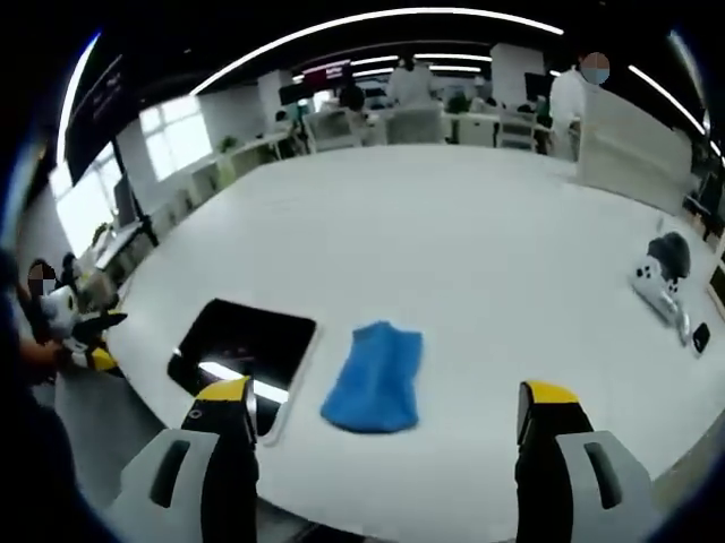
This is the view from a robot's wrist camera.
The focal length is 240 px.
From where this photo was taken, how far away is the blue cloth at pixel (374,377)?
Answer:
~200 millimeters
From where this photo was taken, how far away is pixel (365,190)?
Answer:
~589 millimeters
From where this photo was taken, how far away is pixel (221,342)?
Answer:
~275 millimeters
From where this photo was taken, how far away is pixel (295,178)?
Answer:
~795 millimeters
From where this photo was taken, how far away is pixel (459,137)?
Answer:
~2314 millimeters
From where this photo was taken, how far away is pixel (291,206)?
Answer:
~587 millimeters
